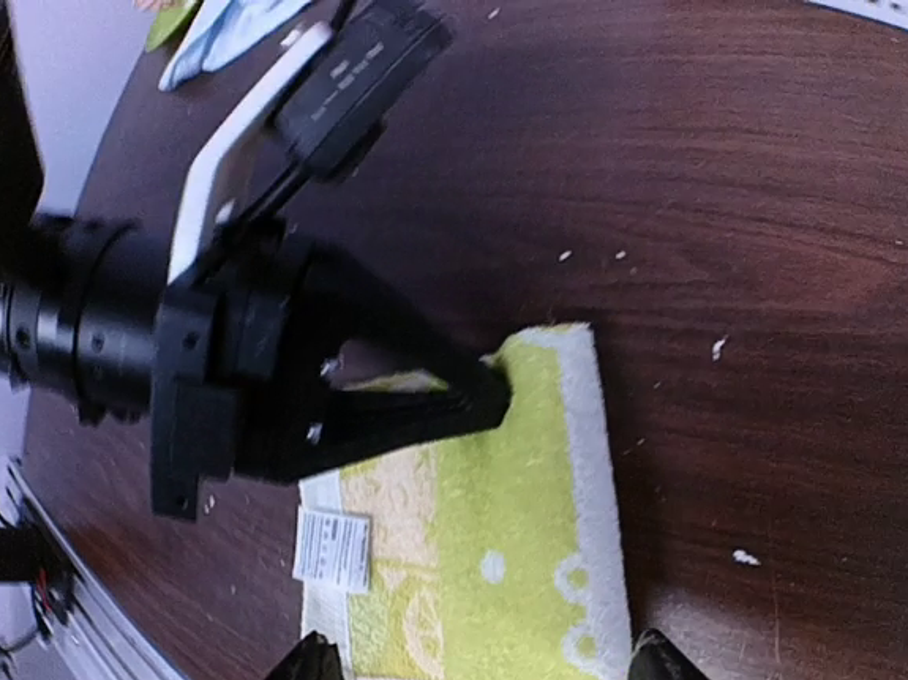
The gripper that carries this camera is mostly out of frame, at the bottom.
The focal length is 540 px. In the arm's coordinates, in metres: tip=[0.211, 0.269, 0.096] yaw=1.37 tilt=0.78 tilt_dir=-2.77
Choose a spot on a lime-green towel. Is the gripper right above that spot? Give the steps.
Lime-green towel: at (491, 611)
Where the gripper would land: (579, 603)
Gap right in the picture ≈ -0.029 m
Gap up in the picture ≈ -0.004 m
Picture right, in the arm's axes = (cos(yaw), sin(yaw)) = (cos(1.37), sin(1.37)) = (0.199, 0.980)
Picture up, in the arm's axes = (-sin(yaw), cos(yaw)) = (-0.980, 0.199)
Move = gap right × picture right + gap up × picture up = -0.029 × (0.199, 0.980) + (-0.004) × (-0.980, 0.199) = (-0.002, -0.029) m
Target = tip + move = (0.211, 0.269) + (-0.002, -0.029) = (0.209, 0.240) m
Distance to move = √((-0.002)² + (-0.029)²) = 0.029 m
Lined up (within 0.02 m)? 0.029 ≥ 0.02, so no
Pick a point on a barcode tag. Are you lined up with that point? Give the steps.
Barcode tag: at (333, 540)
Where the gripper would land: (579, 603)
Gap right in the picture ≈ -0.102 m
Gap up in the picture ≈ 0.015 m
Picture right, in the arm's axes = (cos(yaw), sin(yaw)) = (cos(1.37), sin(1.37)) = (0.199, 0.980)
Picture up, in the arm's axes = (-sin(yaw), cos(yaw)) = (-0.980, 0.199)
Move = gap right × picture right + gap up × picture up = -0.102 × (0.199, 0.980) + 0.015 × (-0.980, 0.199) = (-0.035, -0.097) m
Target = tip + move = (0.211, 0.269) + (-0.035, -0.097) = (0.176, 0.172) m
Distance to move = √((-0.035)² + (-0.097)²) = 0.103 m
Lined up (within 0.02 m)? 0.103 ≥ 0.02, so no
